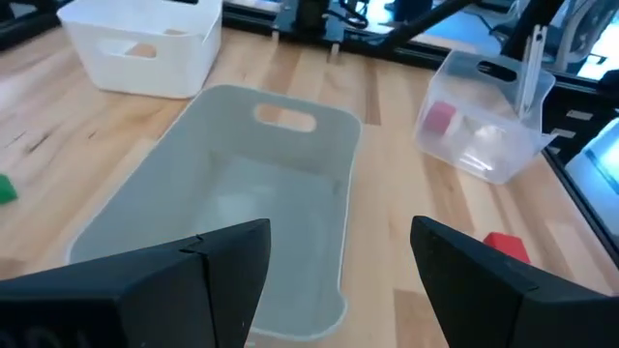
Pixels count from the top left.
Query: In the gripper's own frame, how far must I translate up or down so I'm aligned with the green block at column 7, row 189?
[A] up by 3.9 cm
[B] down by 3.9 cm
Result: [B] down by 3.9 cm
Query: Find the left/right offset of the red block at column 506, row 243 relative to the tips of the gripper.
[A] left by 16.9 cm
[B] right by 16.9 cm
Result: [B] right by 16.9 cm
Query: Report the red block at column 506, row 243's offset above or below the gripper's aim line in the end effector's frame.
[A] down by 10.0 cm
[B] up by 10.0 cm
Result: [A] down by 10.0 cm
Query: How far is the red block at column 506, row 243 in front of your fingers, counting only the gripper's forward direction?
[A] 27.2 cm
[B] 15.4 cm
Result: [B] 15.4 cm
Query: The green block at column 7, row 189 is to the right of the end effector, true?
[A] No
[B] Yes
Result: [A] No
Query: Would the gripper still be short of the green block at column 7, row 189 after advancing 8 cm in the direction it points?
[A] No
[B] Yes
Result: [B] Yes
